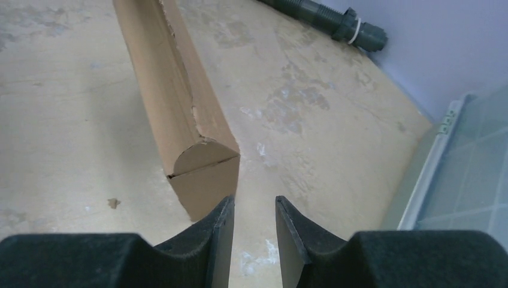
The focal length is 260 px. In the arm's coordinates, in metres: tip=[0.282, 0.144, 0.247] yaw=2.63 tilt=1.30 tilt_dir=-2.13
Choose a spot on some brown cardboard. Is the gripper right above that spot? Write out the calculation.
Brown cardboard: at (194, 139)
Spot straight below the gripper: (227, 245)
Error right in the picture: about -0.039 m
Error up in the picture: about 0.041 m
Picture right, in the arm's axes = (cos(yaw), sin(yaw)) = (cos(2.63), sin(2.63)) = (-0.872, 0.490)
Picture up, in the arm's axes = (-sin(yaw), cos(yaw)) = (-0.490, -0.872)
Move = error right * picture right + error up * picture up = -0.039 * (-0.872, 0.490) + 0.041 * (-0.490, -0.872) = (0.014, -0.055) m
Target = tip + move = (0.282, 0.144) + (0.014, -0.055) = (0.296, 0.089) m
Distance to move = sqrt(0.014^2 + (-0.055)^2) = 0.057 m
Lined up (within 0.02 m)? 0.057 >= 0.02, so no
